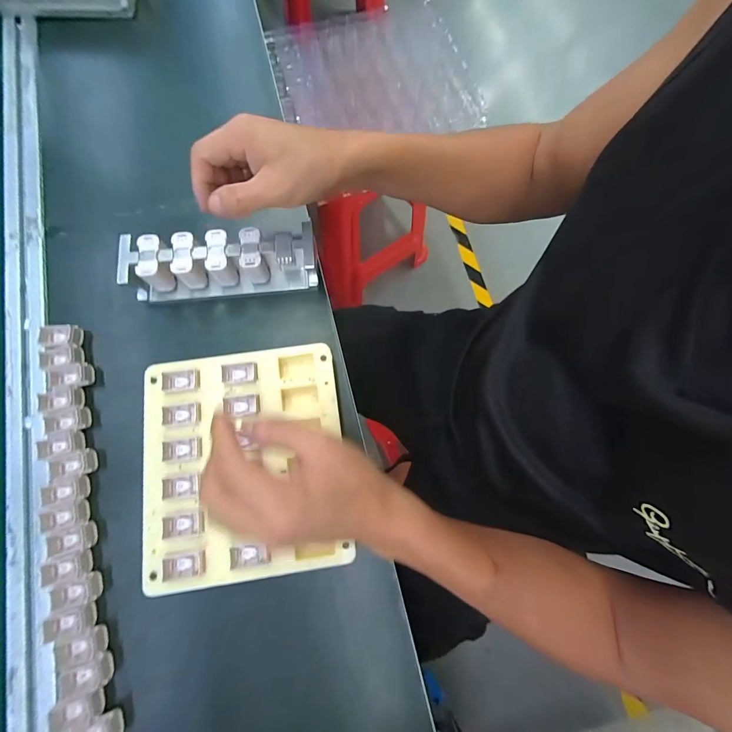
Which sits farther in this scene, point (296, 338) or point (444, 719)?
point (444, 719)

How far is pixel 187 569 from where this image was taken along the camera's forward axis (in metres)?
0.281

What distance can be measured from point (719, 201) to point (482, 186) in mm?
210

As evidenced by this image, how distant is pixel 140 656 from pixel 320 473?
0.293m

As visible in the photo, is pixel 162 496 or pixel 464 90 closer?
pixel 162 496

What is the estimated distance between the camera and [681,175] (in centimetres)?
16.5

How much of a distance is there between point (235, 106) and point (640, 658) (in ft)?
2.466

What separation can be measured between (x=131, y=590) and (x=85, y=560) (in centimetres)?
5.0

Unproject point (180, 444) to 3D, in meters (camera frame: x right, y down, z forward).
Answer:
(-0.171, 0.072, 0.306)

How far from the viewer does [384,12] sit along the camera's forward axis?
0.702 metres

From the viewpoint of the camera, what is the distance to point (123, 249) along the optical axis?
1.060 ft

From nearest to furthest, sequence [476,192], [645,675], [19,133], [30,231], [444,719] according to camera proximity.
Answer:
[645,675] < [476,192] < [30,231] < [19,133] < [444,719]

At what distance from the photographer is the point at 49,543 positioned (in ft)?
0.958

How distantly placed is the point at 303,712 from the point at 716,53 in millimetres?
660

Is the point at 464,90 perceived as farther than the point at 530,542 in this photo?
Yes

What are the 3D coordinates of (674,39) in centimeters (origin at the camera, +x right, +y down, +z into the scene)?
(19.2, -20.3, 20.6)

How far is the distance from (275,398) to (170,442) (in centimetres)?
10.0

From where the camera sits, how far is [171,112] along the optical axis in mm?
485

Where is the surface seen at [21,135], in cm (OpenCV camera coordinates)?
(-43.6, -29.2, 41.9)

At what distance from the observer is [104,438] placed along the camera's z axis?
33.6cm

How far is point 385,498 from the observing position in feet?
0.722

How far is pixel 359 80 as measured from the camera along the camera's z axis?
71.5 cm

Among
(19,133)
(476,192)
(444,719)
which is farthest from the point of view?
(444,719)
